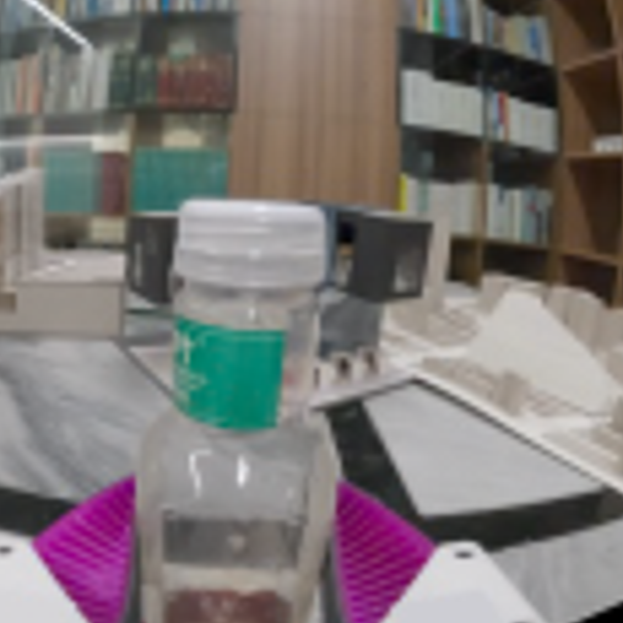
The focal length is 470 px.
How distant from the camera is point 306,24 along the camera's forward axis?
6.170ft

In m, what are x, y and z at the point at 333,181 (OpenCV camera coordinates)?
(0.107, -0.575, 2.059)

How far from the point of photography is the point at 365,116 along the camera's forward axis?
2010 millimetres

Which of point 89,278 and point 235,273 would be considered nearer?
point 235,273

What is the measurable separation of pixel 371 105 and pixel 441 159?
639 millimetres

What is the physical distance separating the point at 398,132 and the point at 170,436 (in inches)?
84.36

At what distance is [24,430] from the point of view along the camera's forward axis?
14.21 inches

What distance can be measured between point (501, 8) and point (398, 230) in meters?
2.722

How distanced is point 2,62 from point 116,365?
2.149 metres

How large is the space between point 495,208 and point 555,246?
0.438m

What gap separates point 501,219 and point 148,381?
2140 mm

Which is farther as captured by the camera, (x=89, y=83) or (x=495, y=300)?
(x=89, y=83)

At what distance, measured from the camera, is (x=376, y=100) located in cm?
200.0

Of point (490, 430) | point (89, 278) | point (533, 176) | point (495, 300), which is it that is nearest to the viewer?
point (490, 430)

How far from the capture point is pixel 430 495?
34.6 centimetres

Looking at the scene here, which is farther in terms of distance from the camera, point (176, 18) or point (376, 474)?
point (176, 18)

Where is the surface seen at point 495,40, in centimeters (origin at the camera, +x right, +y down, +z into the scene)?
(102.2, -137.2, 203.2)

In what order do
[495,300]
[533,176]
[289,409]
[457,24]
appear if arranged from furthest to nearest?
[533,176] → [457,24] → [495,300] → [289,409]

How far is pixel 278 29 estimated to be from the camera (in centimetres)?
187.4

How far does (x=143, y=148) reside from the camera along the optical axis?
193.6 centimetres

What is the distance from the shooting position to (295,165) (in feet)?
6.632

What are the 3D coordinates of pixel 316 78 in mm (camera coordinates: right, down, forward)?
(55, -1037, 1947)

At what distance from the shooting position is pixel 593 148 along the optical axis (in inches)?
83.45
